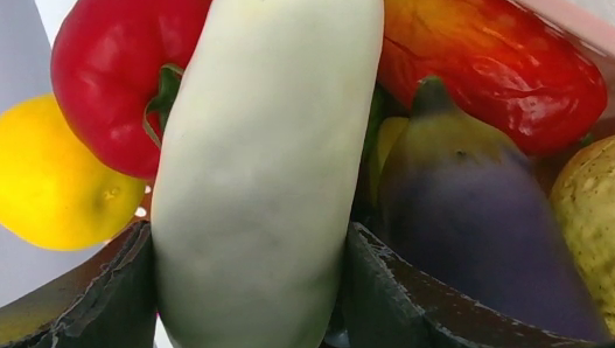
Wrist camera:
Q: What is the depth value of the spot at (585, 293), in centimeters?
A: 15.1 centimeters.
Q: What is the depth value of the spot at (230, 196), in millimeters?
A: About 119 millimeters from the camera.
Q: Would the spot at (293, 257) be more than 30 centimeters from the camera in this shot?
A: No
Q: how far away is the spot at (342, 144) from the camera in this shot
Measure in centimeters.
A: I'd say 12.9 centimeters.
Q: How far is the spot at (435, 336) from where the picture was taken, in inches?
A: Roughly 2.8 inches from the viewpoint.
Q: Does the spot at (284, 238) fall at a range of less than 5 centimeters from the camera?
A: No
